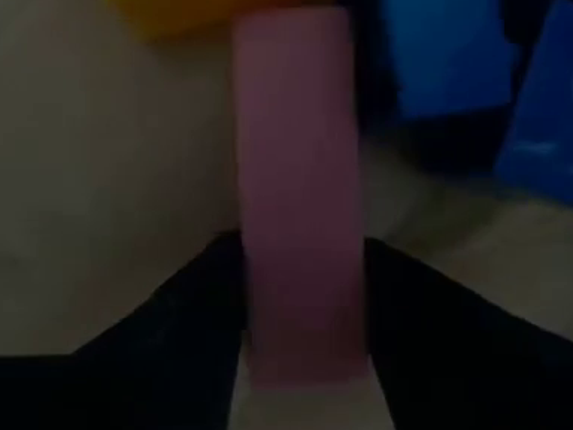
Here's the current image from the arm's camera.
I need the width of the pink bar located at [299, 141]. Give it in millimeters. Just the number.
23
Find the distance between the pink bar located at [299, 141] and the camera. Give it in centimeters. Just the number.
9.3
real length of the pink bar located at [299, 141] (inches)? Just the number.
2.9
